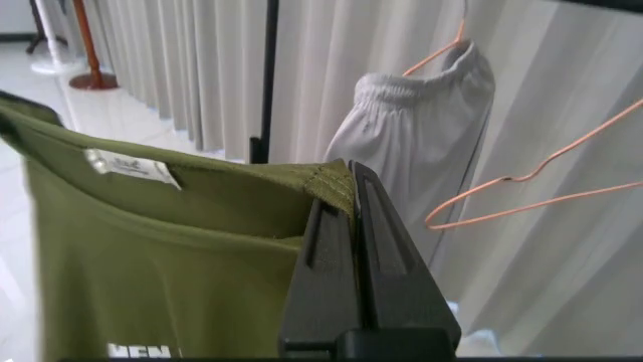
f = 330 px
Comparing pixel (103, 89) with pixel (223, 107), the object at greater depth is pixel (103, 89).
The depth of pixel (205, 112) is 1.86 m.
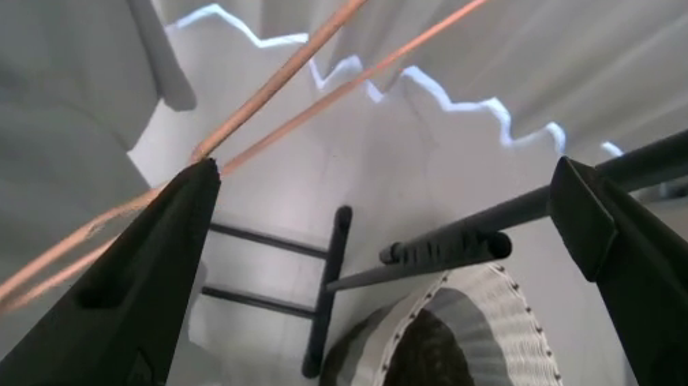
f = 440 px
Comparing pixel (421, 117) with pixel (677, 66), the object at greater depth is pixel (421, 117).
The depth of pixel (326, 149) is 1.14 m.
